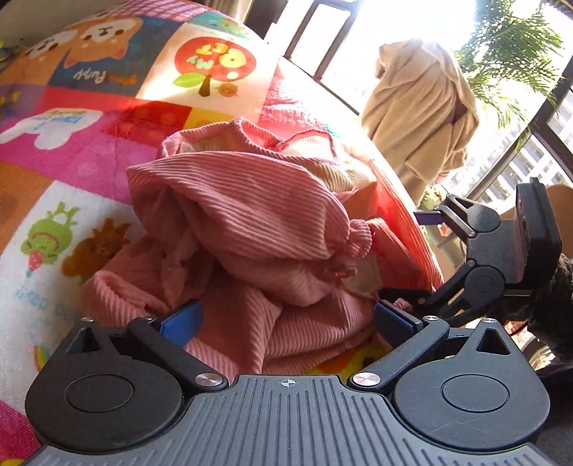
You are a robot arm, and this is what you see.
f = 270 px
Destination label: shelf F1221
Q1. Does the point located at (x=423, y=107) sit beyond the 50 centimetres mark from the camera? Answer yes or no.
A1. yes

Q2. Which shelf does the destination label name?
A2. F1221

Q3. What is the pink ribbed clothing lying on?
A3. It is lying on a colourful blanket with cartoon pictures.

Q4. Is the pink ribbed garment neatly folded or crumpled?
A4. Crumpled

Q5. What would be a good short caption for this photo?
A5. Robot gripper facing rumpled laundry

